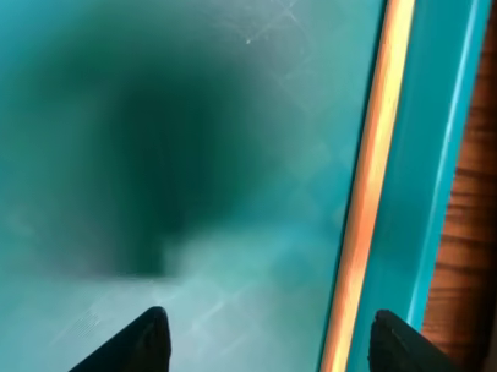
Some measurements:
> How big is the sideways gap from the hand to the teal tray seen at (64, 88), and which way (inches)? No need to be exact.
left 2
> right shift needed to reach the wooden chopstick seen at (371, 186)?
yep
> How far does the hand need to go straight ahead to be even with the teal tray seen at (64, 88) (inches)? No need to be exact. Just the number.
1
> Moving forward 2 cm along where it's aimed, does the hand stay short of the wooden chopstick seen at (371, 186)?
yep
